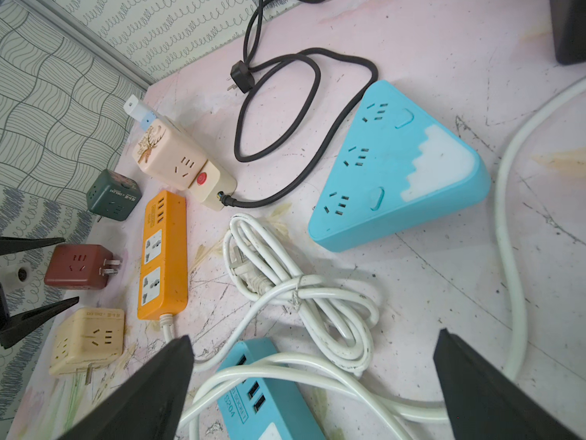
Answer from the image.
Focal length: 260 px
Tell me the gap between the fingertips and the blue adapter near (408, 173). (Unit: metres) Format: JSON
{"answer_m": 0.133}
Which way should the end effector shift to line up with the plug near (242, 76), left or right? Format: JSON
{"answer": "left"}
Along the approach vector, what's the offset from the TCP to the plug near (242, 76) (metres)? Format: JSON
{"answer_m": 0.358}
